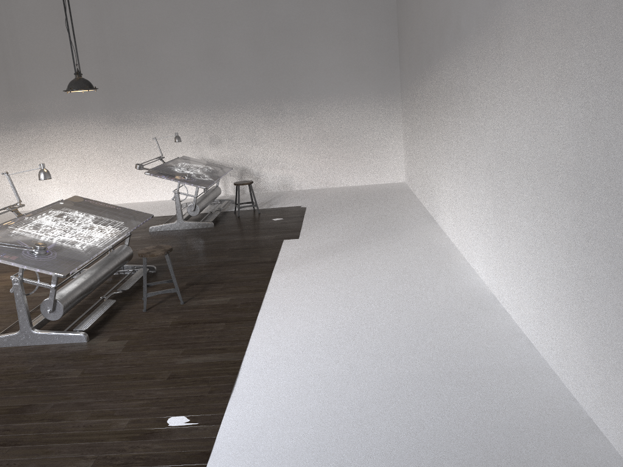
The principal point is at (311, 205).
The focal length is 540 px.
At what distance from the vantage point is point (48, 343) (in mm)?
4369

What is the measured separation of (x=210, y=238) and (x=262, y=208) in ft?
6.01

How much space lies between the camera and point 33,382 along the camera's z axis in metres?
3.77

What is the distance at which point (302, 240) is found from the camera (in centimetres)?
685

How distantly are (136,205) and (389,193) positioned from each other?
479 centimetres

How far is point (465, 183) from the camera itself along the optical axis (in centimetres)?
535

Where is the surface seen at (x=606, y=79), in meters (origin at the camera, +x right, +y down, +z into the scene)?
(1.34, -0.57, 2.45)

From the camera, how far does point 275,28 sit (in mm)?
9896

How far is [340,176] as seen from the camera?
10.4 m

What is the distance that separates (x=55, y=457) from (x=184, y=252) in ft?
12.8

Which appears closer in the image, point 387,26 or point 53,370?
point 53,370

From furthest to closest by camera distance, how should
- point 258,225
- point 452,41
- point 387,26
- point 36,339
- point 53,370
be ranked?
point 387,26, point 258,225, point 452,41, point 36,339, point 53,370

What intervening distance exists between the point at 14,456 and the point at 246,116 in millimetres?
7920

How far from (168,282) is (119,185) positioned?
19.7 ft

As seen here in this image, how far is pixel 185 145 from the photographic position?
34.1ft

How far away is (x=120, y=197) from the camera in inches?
420

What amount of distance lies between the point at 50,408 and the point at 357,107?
25.7ft

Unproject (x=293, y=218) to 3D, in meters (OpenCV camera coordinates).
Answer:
(-0.27, 0.20, 8.10)

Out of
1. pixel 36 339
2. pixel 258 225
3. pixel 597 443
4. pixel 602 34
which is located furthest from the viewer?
pixel 258 225

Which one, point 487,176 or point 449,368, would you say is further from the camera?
point 487,176

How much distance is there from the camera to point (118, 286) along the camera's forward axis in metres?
5.66

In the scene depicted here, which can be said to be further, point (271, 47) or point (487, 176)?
point (271, 47)

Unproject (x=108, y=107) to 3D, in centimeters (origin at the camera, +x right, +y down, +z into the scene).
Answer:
(-389, -188, 1032)
